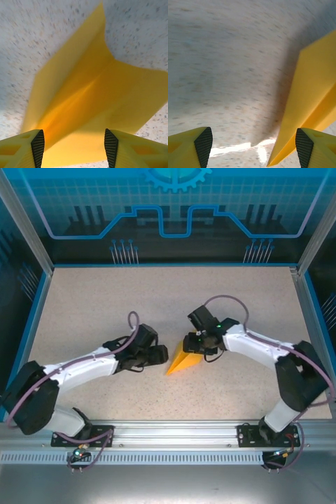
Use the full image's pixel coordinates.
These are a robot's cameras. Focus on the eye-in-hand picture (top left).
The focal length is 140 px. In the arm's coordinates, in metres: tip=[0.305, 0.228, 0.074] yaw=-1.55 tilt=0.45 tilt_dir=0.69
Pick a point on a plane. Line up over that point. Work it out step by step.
Plane: pixel (99, 94)
Going straight down, the gripper lands at: (90, 109)
Offset right in the picture ≈ 0.010 m
Offset up in the picture ≈ 0.018 m
Picture right, in the arm's axes = (cos(yaw), sin(yaw)) = (cos(-1.55), sin(-1.55)) = (0.021, -1.000)
Picture up, in the arm's axes = (-sin(yaw), cos(yaw)) = (1.000, 0.021)
Move = offset right × picture right + offset up × picture up = 0.010 × (0.021, -1.000) + 0.018 × (1.000, 0.021) = (0.018, -0.010) m
Target = tip + move = (0.305, 0.228) + (0.018, -0.010) = (0.323, 0.218) m
Distance to move = √(0.018² + (-0.010)²) = 0.021 m
Lined up to begin with (within 0.02 m)? 0.021 ≥ 0.02, so no
